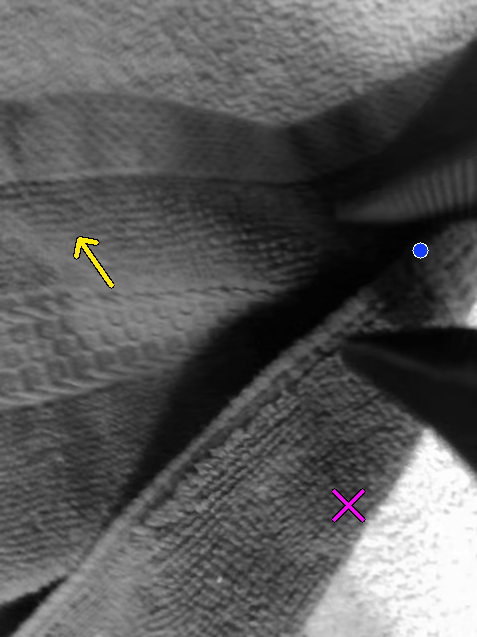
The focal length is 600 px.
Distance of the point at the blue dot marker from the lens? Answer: That's 0.12 m.
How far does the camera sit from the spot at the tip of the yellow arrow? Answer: Around 0.12 m.
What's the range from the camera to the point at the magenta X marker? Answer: 0.13 m.
